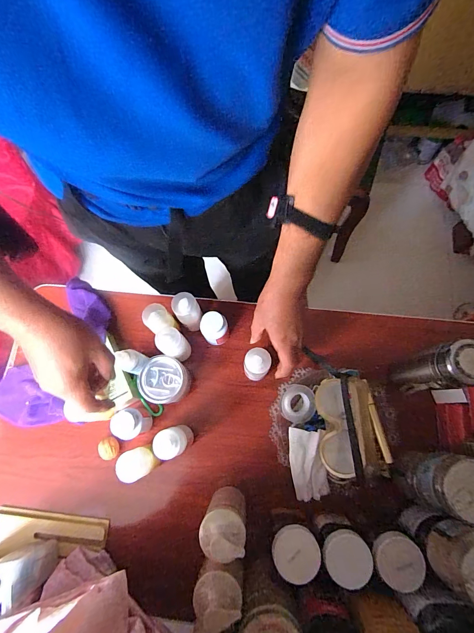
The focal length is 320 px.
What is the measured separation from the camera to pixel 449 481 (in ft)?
1.39

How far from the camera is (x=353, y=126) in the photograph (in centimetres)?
30.5

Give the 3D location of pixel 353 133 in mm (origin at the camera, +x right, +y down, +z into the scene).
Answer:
(113, -176, 307)

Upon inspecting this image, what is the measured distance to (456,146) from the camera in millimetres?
1380

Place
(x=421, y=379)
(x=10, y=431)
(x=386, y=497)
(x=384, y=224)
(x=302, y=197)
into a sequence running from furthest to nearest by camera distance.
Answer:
(x=384, y=224) → (x=10, y=431) → (x=386, y=497) → (x=421, y=379) → (x=302, y=197)

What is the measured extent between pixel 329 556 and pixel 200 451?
0.860 feet

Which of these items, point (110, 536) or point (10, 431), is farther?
point (10, 431)

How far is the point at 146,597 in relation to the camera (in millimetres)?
507

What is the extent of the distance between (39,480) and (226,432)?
34.2 centimetres

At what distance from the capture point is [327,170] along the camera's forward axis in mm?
340

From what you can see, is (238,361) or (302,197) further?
(238,361)

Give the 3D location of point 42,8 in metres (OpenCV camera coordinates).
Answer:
(-0.111, -0.176, 0.182)

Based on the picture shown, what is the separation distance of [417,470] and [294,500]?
0.20 m

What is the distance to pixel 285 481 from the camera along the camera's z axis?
0.54 m

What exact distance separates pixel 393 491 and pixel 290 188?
0.52m

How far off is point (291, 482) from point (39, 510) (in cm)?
43.8

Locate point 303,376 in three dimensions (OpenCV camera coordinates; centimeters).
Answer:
(12.3, 11.1, 59.1)

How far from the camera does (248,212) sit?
0.55 meters

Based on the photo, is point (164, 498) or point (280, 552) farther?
point (164, 498)

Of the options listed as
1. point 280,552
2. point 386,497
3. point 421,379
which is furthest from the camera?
point 386,497

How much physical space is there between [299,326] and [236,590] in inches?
13.74

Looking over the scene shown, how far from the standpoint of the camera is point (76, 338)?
0.36 meters

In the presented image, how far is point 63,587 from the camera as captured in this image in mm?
436
